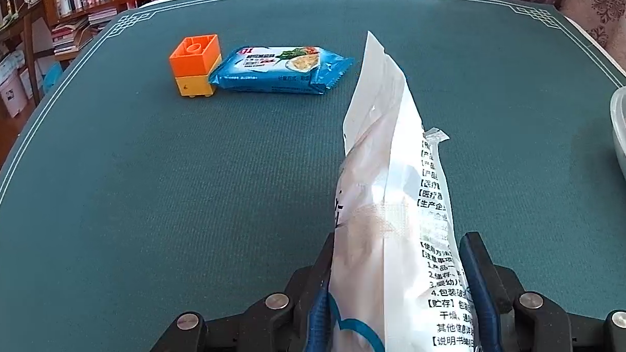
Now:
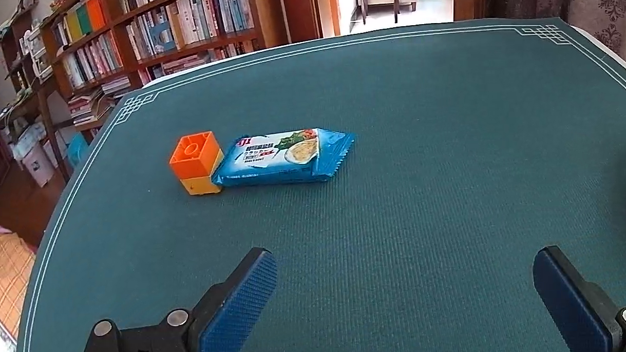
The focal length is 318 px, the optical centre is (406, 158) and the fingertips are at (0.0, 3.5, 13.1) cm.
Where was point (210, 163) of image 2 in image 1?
[210, 63]
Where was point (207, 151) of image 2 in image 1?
[210, 51]
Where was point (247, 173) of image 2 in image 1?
[246, 75]
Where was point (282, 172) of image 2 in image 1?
[281, 77]
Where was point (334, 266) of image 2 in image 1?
[320, 167]
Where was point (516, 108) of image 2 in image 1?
[504, 68]
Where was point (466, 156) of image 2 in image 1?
[453, 97]
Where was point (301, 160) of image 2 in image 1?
[302, 69]
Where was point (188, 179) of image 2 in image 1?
[185, 77]
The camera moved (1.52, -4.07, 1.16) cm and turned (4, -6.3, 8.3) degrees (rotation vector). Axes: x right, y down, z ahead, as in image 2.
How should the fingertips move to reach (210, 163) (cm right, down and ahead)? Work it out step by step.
In image 1: (210, 63)
Lens distortion: too large to triangulate
Estimated depth ≈ 21.1 cm
Right of the camera ≈ -15.1 cm
Down from the camera ≈ 0.4 cm
From the fingertips = (right, down, depth) - fingertips = (-15.1, 0.4, 21.1) - (0.0, 3.5, 13.1) = (-15.1, -3.1, 8.0) cm
Would closing now pinch that exact spot? no
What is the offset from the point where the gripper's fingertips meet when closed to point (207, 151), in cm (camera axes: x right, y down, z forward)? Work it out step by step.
In image 1: (210, 51)
Lens distortion: too large to triangulate
Estimated depth ≈ 20.9 cm
Right of the camera ≈ -15.3 cm
Down from the camera ≈ -0.6 cm
From the fingertips = (right, down, depth) - fingertips = (-15.3, -0.6, 20.9) - (0.0, 3.5, 13.1) = (-15.3, -4.1, 7.8) cm
Would closing now pinch that exact spot? no
